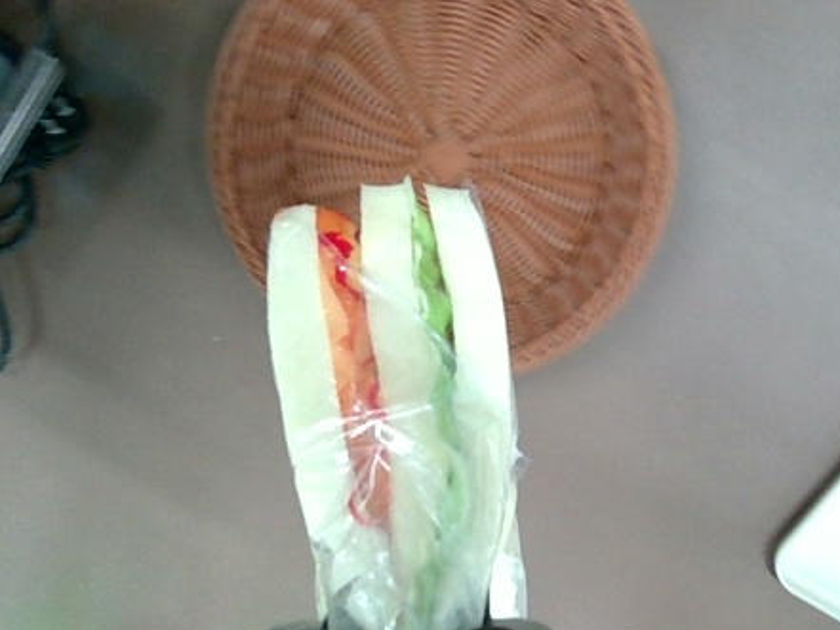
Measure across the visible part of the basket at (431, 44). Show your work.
Physical size ≈ 29.1 cm
Opposite edges: (223, 45), (671, 197)
Size in the image = √((671 - 223)² + (197 - 45)²) = 473 px
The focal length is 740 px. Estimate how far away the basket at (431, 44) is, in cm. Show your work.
Distance from the camera = focal length × physical size / size in the image = 740 × 29.1 / 473 = 45.5 cm
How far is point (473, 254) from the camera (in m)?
0.158
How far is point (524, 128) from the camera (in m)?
0.492
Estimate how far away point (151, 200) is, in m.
0.533
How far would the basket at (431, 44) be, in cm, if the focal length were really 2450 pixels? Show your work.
Distance from the camera = focal length × physical size / size in the image = 2450 × 29.1 / 473 = 150.7 cm
